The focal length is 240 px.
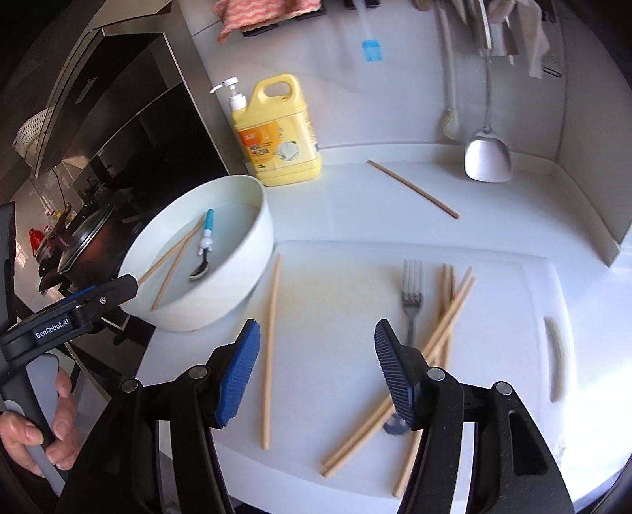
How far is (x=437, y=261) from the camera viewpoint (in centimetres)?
25.9

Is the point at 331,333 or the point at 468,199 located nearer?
the point at 331,333

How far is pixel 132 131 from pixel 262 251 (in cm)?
52.0

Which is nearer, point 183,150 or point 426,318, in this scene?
point 426,318

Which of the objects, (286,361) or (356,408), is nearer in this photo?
(356,408)

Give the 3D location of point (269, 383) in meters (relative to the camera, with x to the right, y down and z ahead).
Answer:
(-0.047, 0.112, 0.218)

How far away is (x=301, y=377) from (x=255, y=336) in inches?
5.13

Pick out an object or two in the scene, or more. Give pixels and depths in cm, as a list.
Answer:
- cutting board (514, 284): 21.1 cm

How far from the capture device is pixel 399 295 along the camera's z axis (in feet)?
0.804

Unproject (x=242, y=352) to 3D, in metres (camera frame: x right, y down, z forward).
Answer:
(-0.030, 0.033, 0.090)

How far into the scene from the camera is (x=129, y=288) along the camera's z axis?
14.2cm

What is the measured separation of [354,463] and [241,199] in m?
0.431

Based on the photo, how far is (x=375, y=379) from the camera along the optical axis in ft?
0.648

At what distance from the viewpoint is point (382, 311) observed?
0.238 metres

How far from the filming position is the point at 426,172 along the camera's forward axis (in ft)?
1.306

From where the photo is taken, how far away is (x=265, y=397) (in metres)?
0.209

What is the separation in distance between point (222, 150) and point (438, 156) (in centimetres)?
45.1

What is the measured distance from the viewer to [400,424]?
16.5 centimetres
